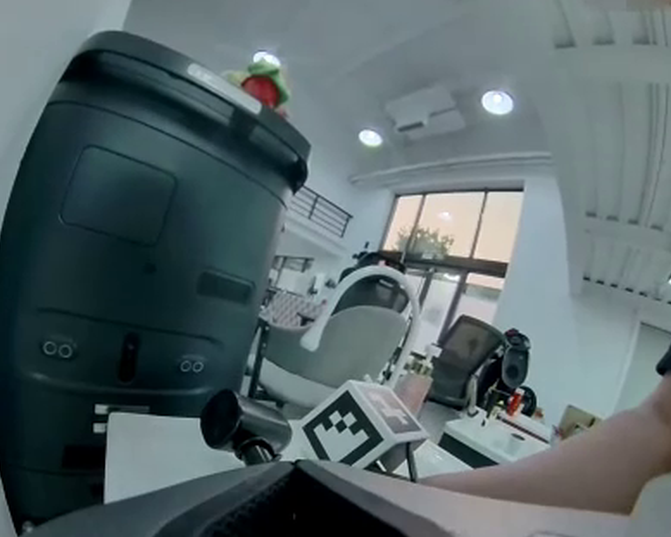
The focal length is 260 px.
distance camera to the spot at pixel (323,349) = 0.71 m
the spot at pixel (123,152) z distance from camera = 0.32 m
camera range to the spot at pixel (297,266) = 6.70 m
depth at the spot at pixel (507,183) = 5.06 m
